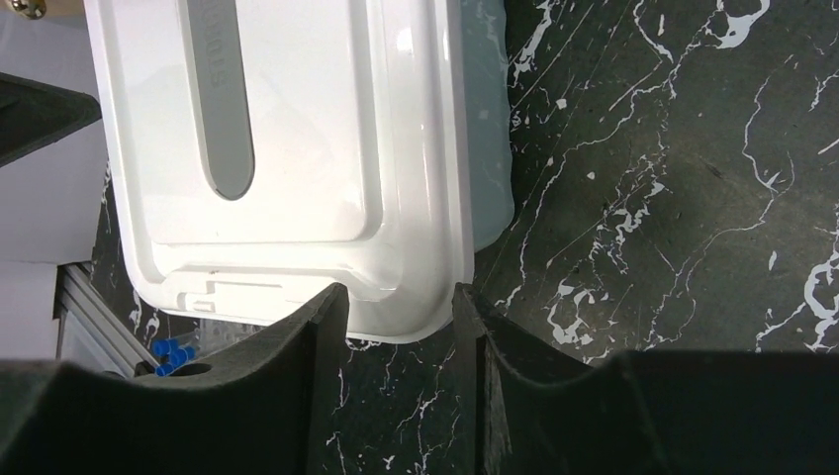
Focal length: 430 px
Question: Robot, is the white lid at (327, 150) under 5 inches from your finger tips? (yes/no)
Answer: Yes

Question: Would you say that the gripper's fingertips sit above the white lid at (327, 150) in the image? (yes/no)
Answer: No

